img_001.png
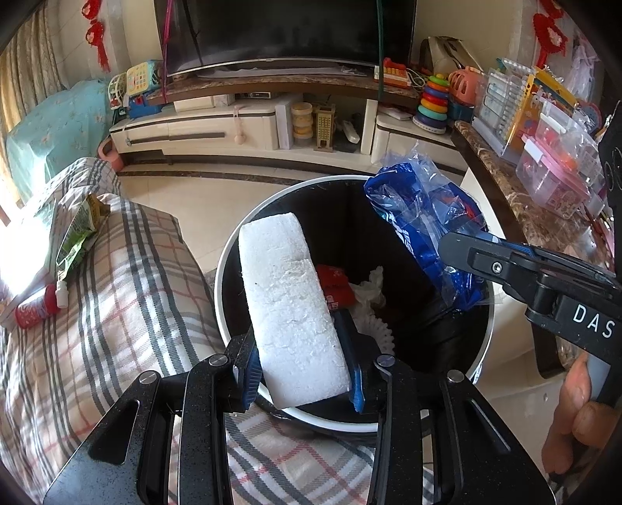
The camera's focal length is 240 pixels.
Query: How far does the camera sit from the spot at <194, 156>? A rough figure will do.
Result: 1099 millimeters.
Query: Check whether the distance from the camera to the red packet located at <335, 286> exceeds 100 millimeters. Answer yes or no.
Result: Yes.
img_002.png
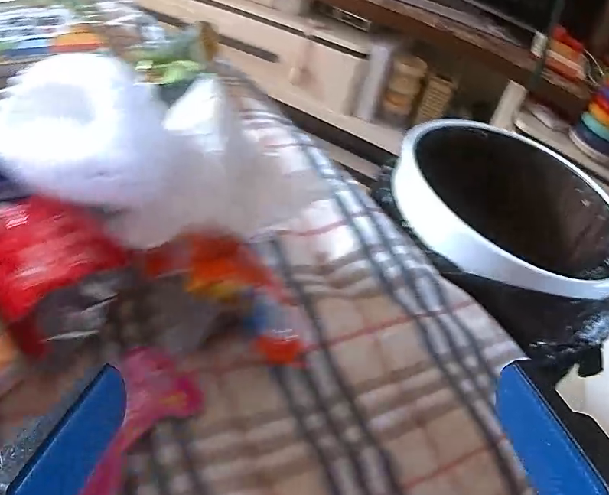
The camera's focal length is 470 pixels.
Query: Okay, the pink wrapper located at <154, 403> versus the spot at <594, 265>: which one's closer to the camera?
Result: The pink wrapper located at <154, 403>.
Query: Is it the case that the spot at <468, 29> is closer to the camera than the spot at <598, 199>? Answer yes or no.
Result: No.
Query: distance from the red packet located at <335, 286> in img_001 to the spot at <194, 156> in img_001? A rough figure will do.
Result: 1176 millimeters.
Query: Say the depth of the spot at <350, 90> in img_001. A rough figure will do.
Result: 705 millimeters.
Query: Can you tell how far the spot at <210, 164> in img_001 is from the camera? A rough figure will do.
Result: 1120 millimeters.
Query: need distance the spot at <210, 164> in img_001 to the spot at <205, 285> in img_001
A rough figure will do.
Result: 1090 millimeters.
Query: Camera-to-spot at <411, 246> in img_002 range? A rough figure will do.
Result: 274 millimeters.
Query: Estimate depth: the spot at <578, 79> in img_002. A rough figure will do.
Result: 978 millimeters.
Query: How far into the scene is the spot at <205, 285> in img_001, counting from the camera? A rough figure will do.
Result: 226 millimeters.
